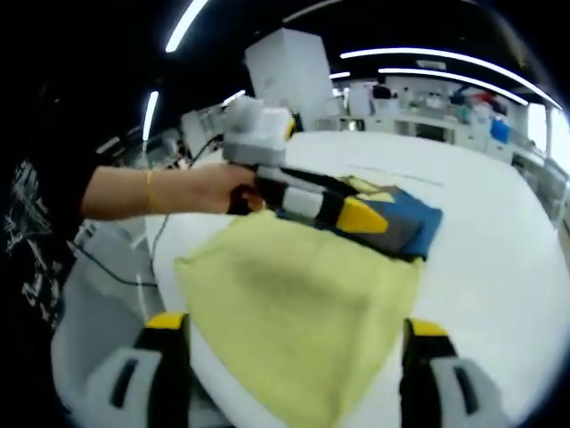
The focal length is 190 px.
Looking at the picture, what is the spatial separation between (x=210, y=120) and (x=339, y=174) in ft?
17.562

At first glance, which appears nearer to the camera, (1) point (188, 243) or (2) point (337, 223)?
(2) point (337, 223)

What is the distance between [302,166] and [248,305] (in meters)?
0.475

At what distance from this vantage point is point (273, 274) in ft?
0.823

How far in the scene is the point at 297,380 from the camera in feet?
0.438

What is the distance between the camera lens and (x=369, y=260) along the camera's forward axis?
22.6 centimetres

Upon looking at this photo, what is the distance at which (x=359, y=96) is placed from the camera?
1.859 metres

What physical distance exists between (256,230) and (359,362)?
0.905ft

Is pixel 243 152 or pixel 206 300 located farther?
pixel 206 300

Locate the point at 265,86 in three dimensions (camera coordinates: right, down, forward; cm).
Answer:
(-43.2, -235.6, 240.6)

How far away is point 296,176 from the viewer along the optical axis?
0.223 m

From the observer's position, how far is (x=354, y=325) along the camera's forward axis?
16.7 centimetres

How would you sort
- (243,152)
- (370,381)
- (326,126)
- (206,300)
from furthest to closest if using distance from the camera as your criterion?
(326,126), (206,300), (243,152), (370,381)

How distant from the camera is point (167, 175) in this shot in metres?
0.172

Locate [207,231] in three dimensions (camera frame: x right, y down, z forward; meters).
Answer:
(-0.189, 0.005, 0.393)

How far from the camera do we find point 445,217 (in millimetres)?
244

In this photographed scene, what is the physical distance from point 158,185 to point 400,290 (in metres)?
0.297
